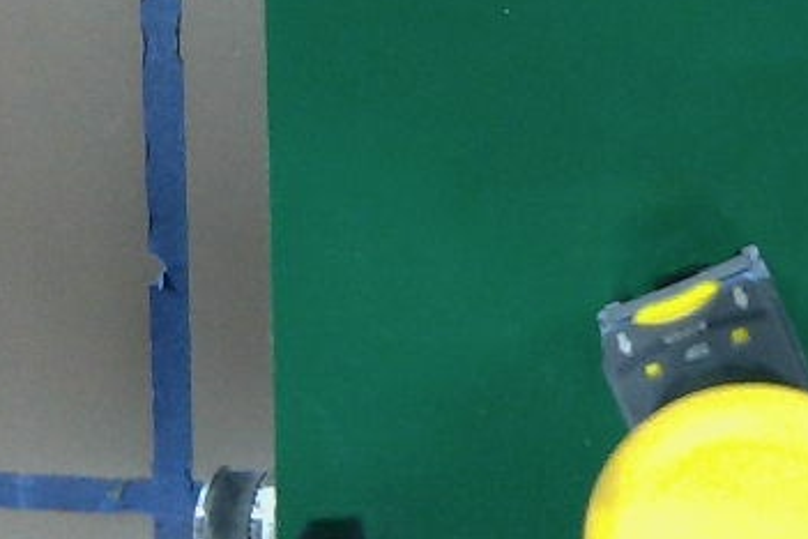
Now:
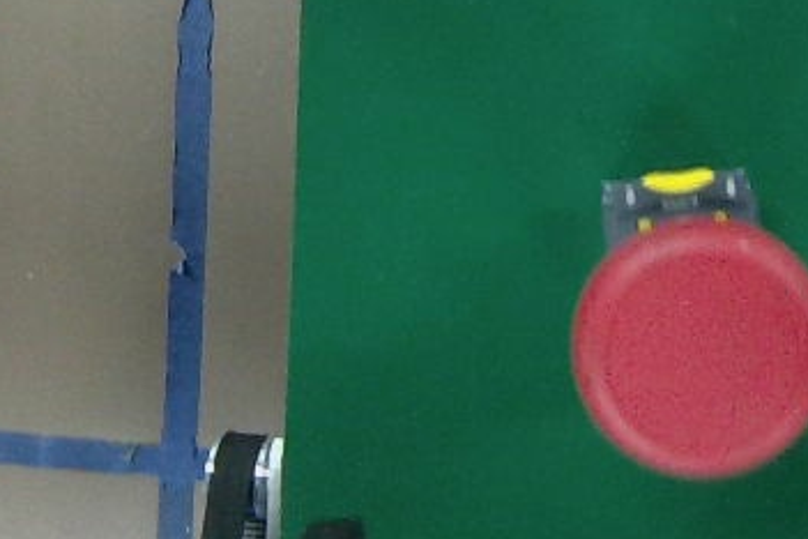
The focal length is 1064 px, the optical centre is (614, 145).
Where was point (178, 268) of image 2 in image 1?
[158, 282]
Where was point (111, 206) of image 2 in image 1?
[79, 215]
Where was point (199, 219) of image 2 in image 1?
[178, 226]
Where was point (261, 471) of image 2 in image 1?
[257, 513]
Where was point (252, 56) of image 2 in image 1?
[226, 36]
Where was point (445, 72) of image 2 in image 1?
[440, 45]
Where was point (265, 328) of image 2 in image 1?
[261, 345]
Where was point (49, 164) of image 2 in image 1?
[6, 171]
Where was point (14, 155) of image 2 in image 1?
out of view
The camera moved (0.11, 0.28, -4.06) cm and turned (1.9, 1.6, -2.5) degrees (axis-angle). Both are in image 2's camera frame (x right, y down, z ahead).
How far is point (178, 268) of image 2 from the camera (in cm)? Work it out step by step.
In image 1: (158, 282)
Lens distortion: small
Without the rotation = (158, 282) rotated by (-1.9, -1.6, 2.5) degrees = (114, 299)
Shift in x = 114 − 178 = -64 px
Pixels from centre = 114 − 614 = -500 px
Depth = (focal length × move right − pixels from centre × move ahead) ÷ shift = (1064 × 0.11 − (-500) × (-4.06)) ÷ (-64) = (117.04 − 2030) ÷ (-64) = -1912.96 ÷ (-64) = 29.9 cm
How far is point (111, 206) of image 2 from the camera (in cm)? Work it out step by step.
In image 1: (79, 215)
Lens distortion: small
Without the rotation = (79, 215) rotated by (-1.9, -1.6, 2.5) degrees = (37, 227)
Shift in x = 37 − 111 = -74 px
Pixels from centre = 37 − 614 = -577 px
Depth = (focal length × move right − pixels from centre × move ahead) ÷ shift = (1064 × 0.11 − (-577) × (-4.06)) ÷ (-74) = (117.04 − 2342.62) ÷ (-74) = -2225.58 ÷ (-74) = 30.1 cm
